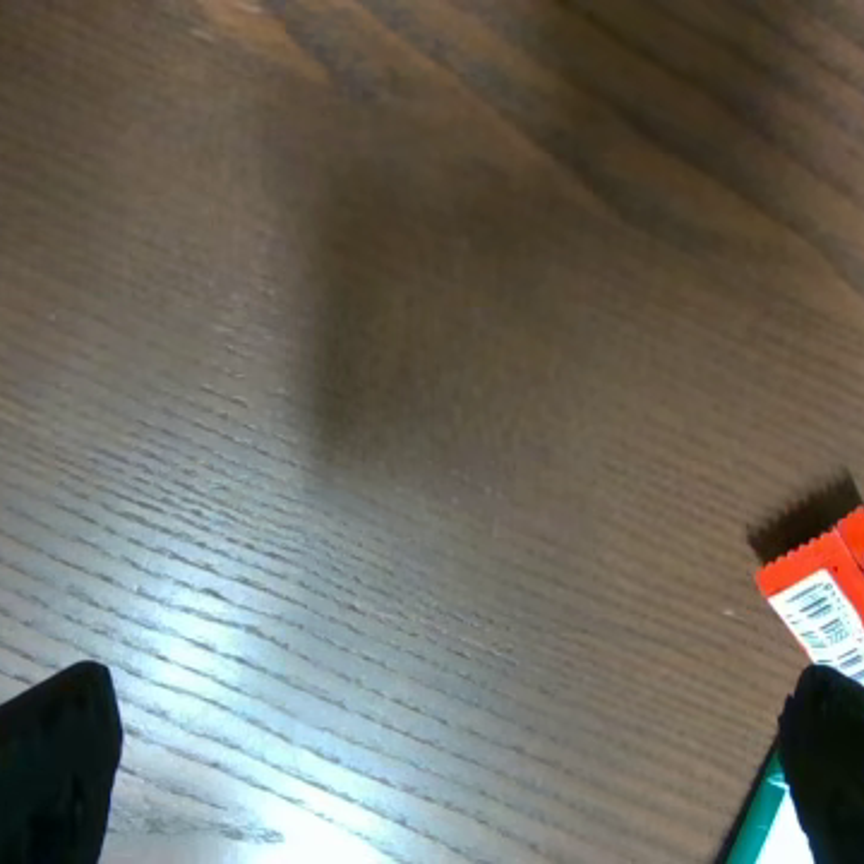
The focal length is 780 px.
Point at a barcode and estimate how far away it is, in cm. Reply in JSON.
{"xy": [814, 610], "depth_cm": 19.2}
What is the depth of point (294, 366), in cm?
19.4
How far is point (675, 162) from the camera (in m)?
0.20
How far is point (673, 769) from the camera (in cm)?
21.0
